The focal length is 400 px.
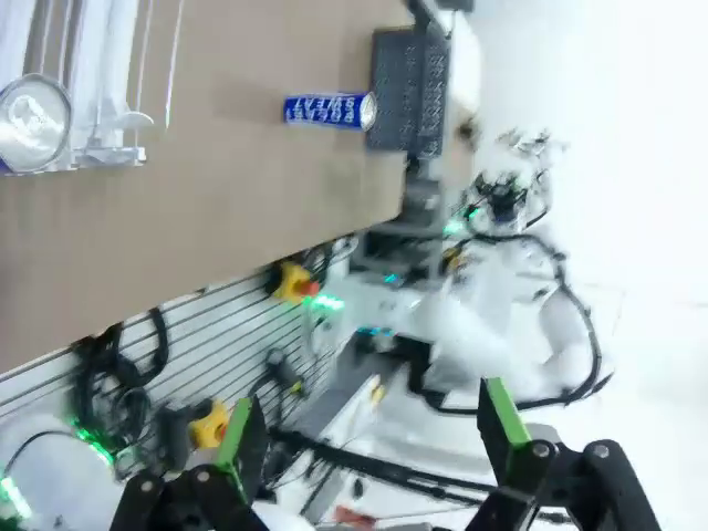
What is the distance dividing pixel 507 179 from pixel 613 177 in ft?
11.473

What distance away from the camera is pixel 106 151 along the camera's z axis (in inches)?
11.40

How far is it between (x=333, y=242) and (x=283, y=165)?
47.4cm

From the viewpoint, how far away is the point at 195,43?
37.0 centimetres

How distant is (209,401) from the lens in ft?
2.346

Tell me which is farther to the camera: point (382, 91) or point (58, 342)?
point (382, 91)

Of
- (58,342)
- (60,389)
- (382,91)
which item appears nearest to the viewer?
(58,342)

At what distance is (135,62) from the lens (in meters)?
0.309

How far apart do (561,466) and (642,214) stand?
14.844ft

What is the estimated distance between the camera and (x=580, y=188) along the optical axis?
372.7cm

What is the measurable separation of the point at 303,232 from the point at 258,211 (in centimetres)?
14.4

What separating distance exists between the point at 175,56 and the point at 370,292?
0.751m

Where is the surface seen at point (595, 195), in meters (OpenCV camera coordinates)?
(2.465, -0.956, 3.659)

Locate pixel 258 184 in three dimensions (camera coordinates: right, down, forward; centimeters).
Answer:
(-14.8, -14.5, 54.6)

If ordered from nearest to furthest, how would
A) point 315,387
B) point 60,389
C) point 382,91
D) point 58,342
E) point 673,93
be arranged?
point 58,342, point 60,389, point 382,91, point 315,387, point 673,93

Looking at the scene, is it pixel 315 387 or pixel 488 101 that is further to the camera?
pixel 488 101

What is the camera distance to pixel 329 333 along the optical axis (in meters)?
1.075

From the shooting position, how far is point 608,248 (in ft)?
12.206

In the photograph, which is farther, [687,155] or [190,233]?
[687,155]

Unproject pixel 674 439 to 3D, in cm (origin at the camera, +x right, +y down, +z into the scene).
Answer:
(341.6, 168.3, 319.4)

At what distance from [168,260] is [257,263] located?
175 mm

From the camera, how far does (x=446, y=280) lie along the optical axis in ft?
9.669

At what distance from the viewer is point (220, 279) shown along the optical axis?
20.13 inches
